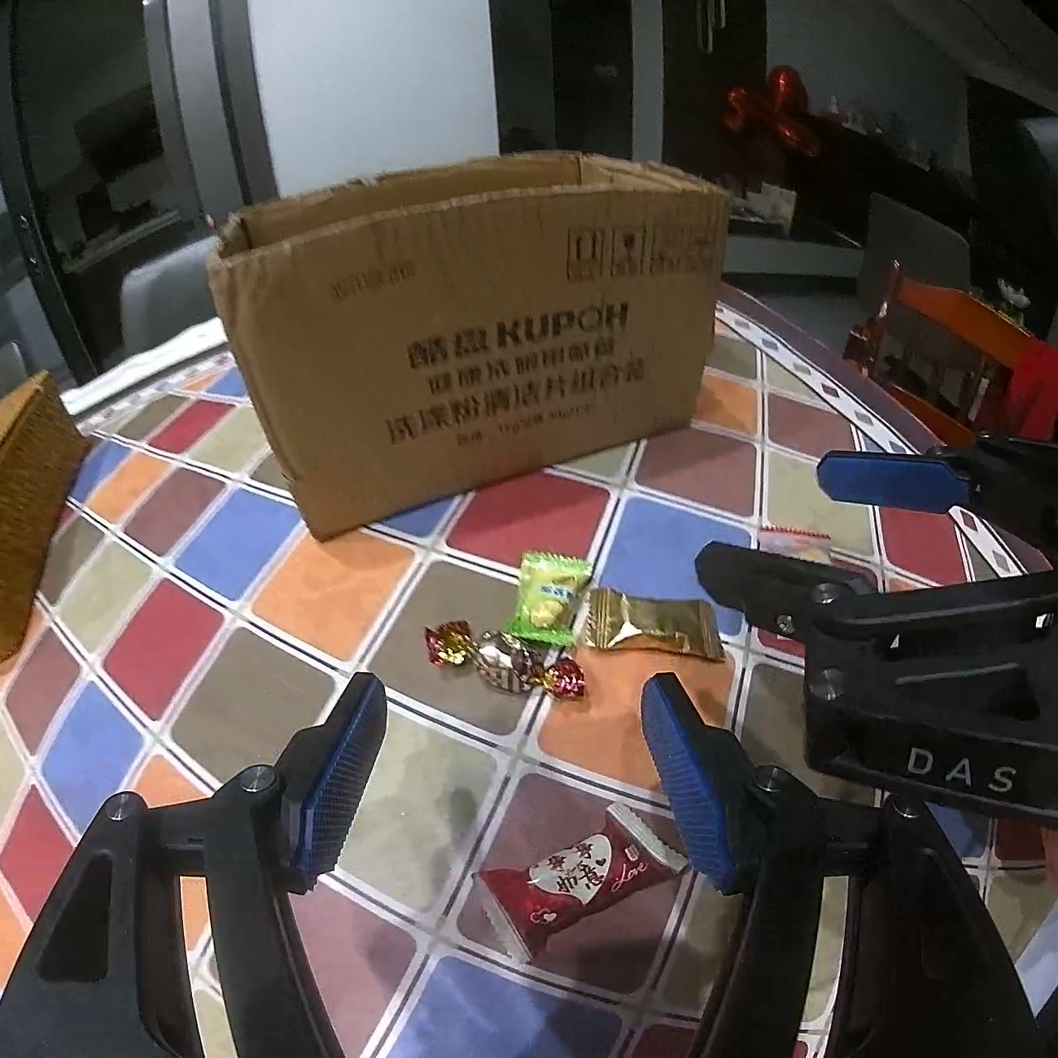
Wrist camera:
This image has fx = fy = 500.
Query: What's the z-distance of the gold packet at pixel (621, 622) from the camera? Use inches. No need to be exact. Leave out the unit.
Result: 8
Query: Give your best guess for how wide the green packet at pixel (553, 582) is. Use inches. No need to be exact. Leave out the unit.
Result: 1
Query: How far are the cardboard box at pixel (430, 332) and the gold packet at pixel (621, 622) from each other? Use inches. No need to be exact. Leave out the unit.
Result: 5
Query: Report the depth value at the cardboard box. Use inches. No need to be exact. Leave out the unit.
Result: 7
